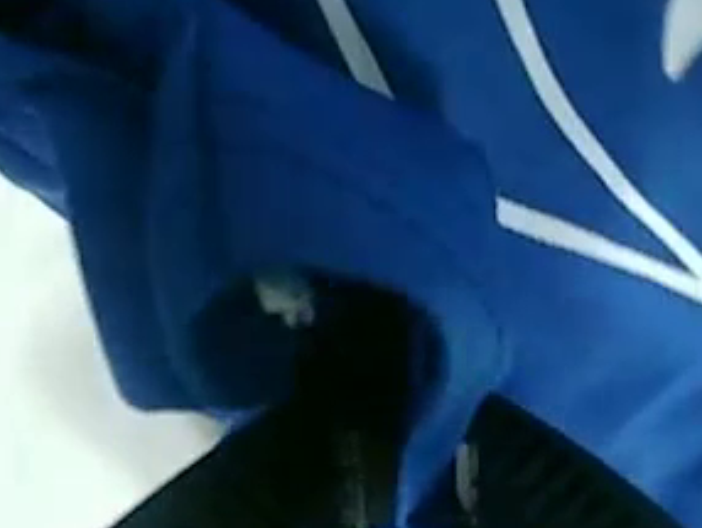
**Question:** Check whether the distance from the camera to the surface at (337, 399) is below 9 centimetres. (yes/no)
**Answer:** No

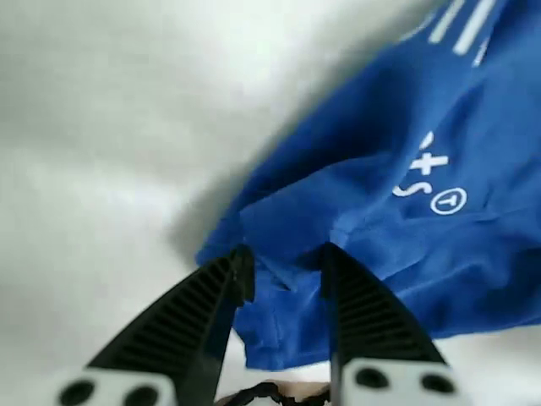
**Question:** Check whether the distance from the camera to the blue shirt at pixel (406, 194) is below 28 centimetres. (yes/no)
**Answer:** Yes

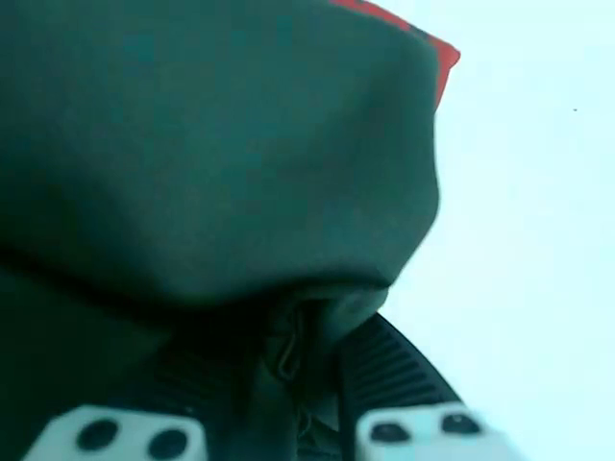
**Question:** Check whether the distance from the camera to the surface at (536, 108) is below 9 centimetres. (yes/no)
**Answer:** No

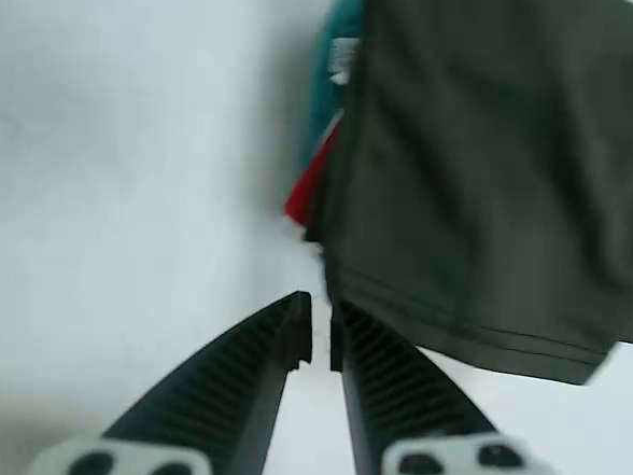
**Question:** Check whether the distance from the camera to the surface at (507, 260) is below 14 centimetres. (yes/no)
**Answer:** No

